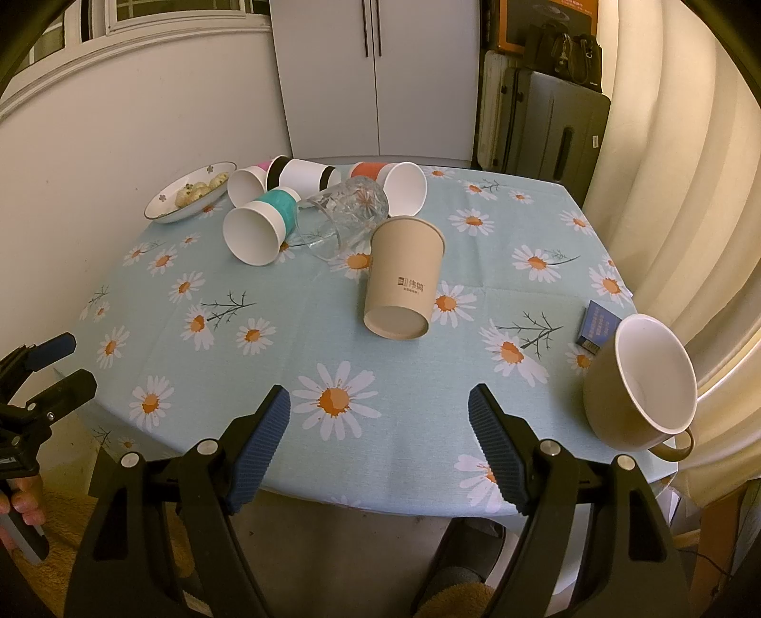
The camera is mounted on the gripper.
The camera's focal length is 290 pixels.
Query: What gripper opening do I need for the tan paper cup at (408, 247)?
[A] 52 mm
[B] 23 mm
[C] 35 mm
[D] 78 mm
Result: [A] 52 mm
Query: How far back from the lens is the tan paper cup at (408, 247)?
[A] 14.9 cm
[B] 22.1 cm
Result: [B] 22.1 cm
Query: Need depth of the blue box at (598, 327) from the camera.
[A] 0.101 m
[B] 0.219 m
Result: [B] 0.219 m
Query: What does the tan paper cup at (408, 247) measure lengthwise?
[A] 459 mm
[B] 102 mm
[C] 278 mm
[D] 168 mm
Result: [B] 102 mm
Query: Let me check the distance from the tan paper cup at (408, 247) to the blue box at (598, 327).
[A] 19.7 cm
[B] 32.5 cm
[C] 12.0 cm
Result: [A] 19.7 cm
